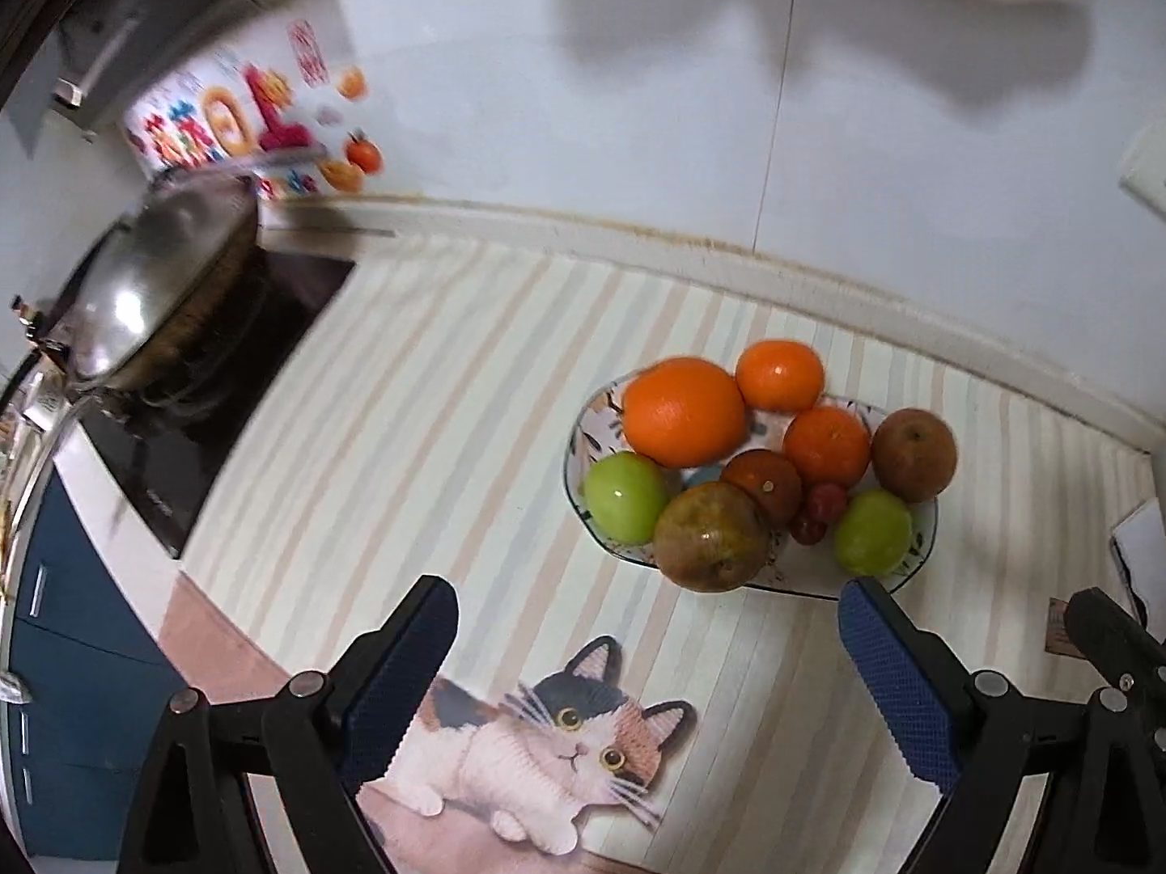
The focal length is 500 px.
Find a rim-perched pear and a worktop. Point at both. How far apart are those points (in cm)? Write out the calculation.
Rim-perched pear: at (711, 537), depth: about 26.2 cm
Worktop: at (448, 407), depth: about 40.4 cm
Offset in the image plane: about 21.9 cm
Depth offset = 40.4 - 26.2 = 14.2 cm
Distance = sqrt(offset in the image plane^2 + depth offset^2) = sqrt(21.9^2 + 14.2^2) = 26.1 cm
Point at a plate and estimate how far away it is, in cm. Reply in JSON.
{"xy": [922, 557], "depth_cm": 30.8}
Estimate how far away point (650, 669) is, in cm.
30.6
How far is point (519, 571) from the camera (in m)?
0.34
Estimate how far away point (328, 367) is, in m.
0.43
